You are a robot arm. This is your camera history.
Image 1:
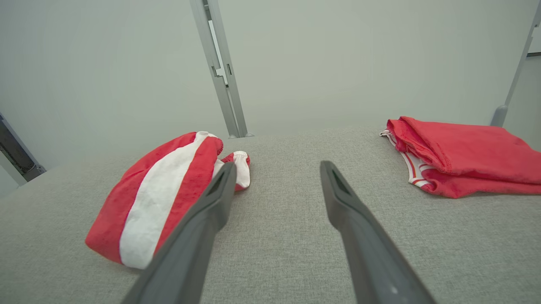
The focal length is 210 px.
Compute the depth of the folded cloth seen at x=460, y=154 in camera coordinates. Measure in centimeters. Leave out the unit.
27.1
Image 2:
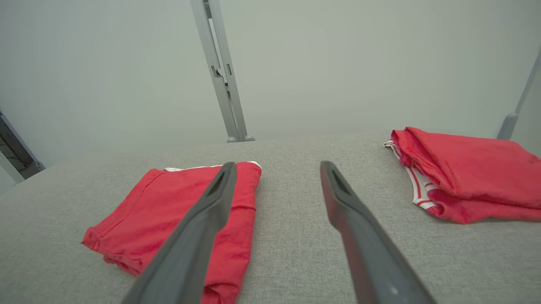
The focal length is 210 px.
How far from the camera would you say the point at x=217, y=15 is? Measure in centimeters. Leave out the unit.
61.6
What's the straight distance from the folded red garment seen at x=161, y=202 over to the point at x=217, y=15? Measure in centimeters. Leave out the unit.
59.4
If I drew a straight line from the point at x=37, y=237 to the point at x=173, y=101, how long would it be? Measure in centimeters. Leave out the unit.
56.7
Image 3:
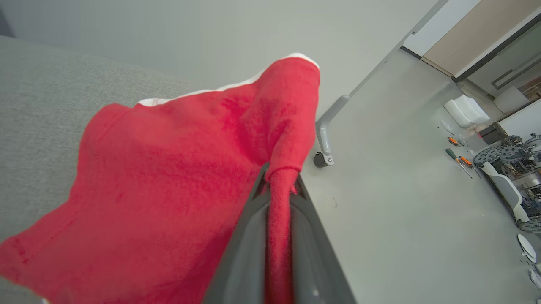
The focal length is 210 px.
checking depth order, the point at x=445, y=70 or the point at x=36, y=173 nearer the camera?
point at x=36, y=173
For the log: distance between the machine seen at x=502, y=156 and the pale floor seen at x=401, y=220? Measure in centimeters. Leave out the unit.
148.7
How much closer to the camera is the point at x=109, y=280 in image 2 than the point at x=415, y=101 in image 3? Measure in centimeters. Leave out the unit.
173.1
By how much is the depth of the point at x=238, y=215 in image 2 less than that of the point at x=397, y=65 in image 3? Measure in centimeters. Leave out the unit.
213.5
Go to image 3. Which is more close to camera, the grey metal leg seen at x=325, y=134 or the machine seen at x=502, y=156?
grey metal leg
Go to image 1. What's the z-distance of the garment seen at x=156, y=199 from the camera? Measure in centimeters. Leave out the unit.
21.0
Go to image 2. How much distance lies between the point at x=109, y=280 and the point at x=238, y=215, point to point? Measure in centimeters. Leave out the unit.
15.4
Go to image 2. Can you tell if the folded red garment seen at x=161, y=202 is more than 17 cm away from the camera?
Yes.
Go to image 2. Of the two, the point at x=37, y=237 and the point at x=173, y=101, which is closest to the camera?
point at x=37, y=237
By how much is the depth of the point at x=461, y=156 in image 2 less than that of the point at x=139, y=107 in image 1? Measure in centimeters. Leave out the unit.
52.7
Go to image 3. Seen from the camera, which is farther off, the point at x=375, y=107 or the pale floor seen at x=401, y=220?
point at x=375, y=107
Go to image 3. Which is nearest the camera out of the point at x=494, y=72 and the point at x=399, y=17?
point at x=399, y=17
